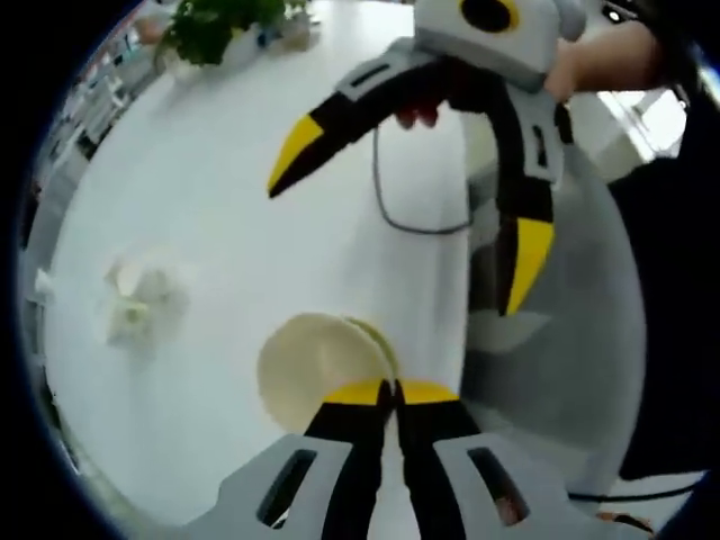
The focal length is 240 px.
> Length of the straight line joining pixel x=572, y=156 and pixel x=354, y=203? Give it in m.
0.265
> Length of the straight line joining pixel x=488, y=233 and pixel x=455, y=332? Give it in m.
0.141
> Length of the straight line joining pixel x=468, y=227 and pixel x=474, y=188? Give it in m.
0.068
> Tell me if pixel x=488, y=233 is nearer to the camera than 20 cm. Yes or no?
no
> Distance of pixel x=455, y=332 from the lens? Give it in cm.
24.5
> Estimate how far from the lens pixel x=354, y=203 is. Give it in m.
0.270
